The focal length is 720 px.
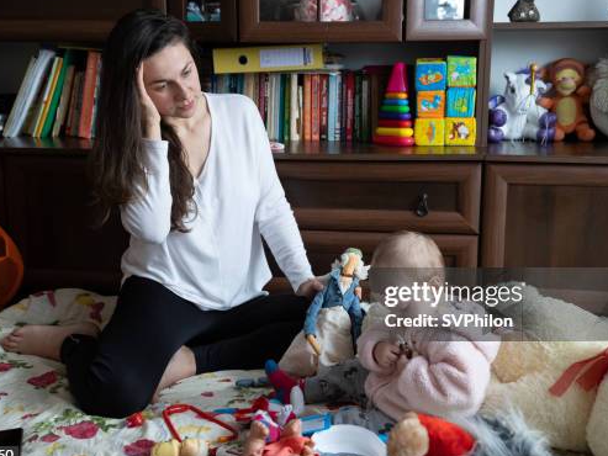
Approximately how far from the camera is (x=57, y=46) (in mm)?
2322

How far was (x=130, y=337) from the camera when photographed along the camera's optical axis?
149cm

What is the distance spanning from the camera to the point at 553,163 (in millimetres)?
1898

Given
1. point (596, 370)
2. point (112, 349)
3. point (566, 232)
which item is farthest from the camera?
point (566, 232)

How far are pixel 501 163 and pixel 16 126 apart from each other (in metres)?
1.48

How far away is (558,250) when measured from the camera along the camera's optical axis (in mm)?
1938

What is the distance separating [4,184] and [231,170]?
0.89 m

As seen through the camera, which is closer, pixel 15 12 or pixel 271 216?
pixel 271 216

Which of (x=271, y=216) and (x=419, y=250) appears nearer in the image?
(x=419, y=250)

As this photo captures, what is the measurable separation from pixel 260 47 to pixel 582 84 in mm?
989

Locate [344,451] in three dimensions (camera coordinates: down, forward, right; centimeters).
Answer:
(35, 113, 6)

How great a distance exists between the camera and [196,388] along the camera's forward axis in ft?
4.89

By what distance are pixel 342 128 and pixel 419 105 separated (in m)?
0.26

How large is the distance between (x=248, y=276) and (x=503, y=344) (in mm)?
718

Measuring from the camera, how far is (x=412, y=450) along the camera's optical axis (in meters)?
0.85

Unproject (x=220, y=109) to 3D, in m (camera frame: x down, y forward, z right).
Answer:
(-0.27, 1.66, -0.19)

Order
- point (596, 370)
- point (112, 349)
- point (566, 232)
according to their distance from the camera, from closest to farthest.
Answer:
point (596, 370) < point (112, 349) < point (566, 232)

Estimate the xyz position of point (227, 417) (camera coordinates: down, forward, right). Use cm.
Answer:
(35, 132, -14)

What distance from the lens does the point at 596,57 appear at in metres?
2.25

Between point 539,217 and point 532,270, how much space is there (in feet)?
0.51

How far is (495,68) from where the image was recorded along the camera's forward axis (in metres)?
2.31

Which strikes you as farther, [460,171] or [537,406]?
[460,171]

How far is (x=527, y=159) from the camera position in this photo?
6.22ft
